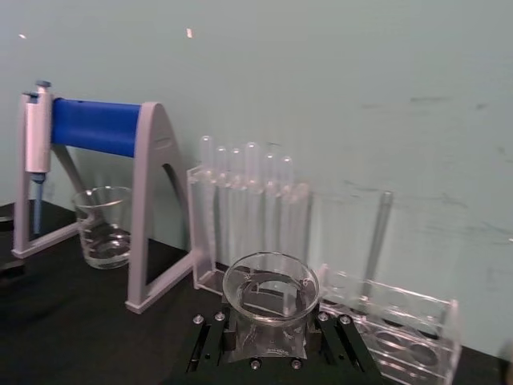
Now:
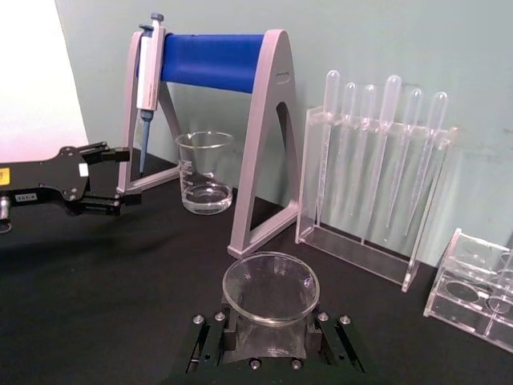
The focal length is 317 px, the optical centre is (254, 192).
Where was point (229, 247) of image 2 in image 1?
[127, 303]
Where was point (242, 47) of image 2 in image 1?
[123, 115]
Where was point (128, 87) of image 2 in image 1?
[19, 149]
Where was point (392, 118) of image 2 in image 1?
[255, 176]
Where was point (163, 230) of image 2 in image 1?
[60, 292]
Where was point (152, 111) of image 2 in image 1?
[44, 173]
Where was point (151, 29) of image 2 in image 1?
[36, 96]
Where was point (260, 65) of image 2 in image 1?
[139, 133]
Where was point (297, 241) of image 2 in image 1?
[197, 287]
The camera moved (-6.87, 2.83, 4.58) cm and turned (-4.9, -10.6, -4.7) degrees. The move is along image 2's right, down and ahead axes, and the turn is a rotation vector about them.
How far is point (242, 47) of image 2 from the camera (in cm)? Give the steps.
Match in image 1: (123, 115)
Lens distortion: small
Corrected for the turn = (123, 115) rotated by (4.9, 10.6, 4.7) degrees = (193, 83)
Disparity in x = 193 - 242 = -49 px
Pixels from centre = 193 - 254 = -61 px
Depth = (focal length · move right - pixels from centre · move ahead) / disparity = (317 · (-6.87) - (-61) · 4.58) / (-49) = (-2177.79 - (-279.38)) / (-49) = -1898.41 / (-49) = 38.7 cm
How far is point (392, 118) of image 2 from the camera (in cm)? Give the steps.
Match in image 1: (255, 176)
Lens distortion: small
Corrected for the turn = (255, 176) rotated by (4.9, 10.6, 4.7) degrees = (317, 151)
Disparity in x = 317 - 392 = -75 px
Pixels from centre = 317 - 254 = 63 px
Depth = (focal length · move right - pixels from centre · move ahead) / disparity = (317 · (-6.87) - 63 · 4.58) / (-75) = (-2177.79 - 288.54) / (-75) = -2466.33 / (-75) = 32.9 cm
